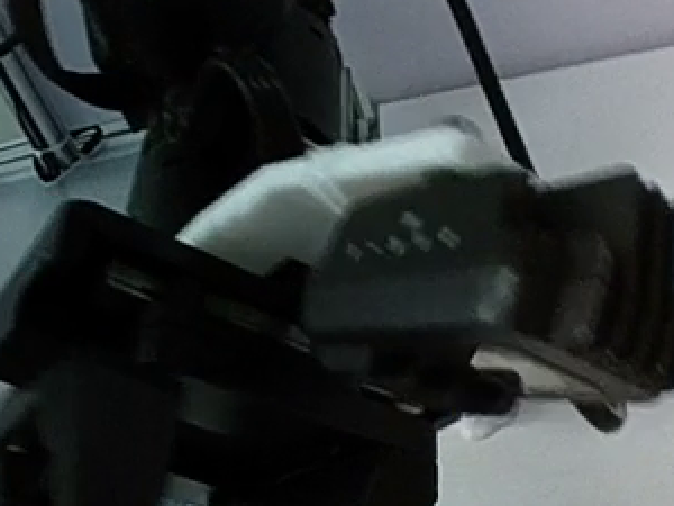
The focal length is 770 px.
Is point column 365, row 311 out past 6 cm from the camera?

Yep.

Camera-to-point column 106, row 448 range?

12.2 cm.

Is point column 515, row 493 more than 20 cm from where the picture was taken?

Yep.

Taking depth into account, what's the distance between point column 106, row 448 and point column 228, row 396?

2.6 cm.

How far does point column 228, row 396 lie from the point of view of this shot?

13.9 cm.

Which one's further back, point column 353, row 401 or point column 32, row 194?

Point column 32, row 194.

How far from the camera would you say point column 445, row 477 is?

42.0 cm.

